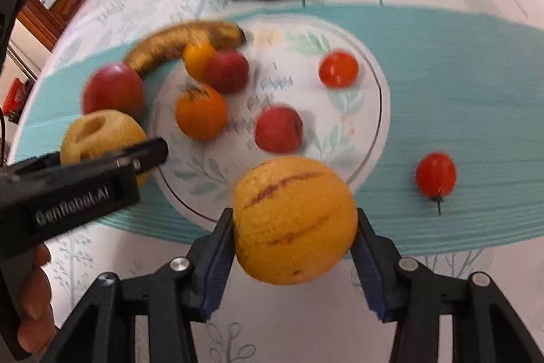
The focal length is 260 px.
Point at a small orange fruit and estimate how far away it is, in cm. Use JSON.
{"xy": [201, 107], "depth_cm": 16.8}
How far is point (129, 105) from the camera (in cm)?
18.5
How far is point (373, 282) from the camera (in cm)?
7.7
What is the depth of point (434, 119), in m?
0.169
